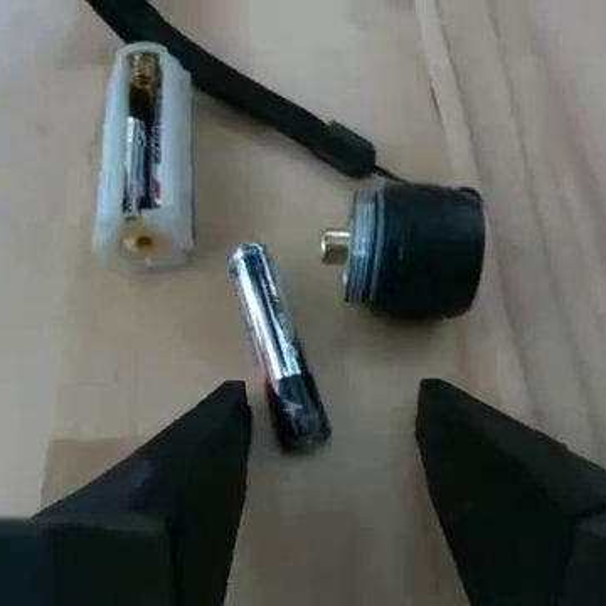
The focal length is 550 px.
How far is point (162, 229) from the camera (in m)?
0.111
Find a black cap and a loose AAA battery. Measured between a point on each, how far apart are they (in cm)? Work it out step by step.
Black cap: at (416, 249), depth ≈ 9.6 cm
Loose AAA battery: at (278, 344), depth ≈ 10.5 cm
Difference in the image plane ≈ 3.0 cm
Depth difference = 10.5 - 9.6 = 0.9 cm
Straight-line distance = √(difference in the image plane² + depth difference²) = √(3.0² + 0.9²) = 3.1 cm
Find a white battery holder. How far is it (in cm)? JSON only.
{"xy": [145, 160], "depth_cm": 11.7}
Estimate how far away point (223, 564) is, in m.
0.083
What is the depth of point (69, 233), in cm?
12.4
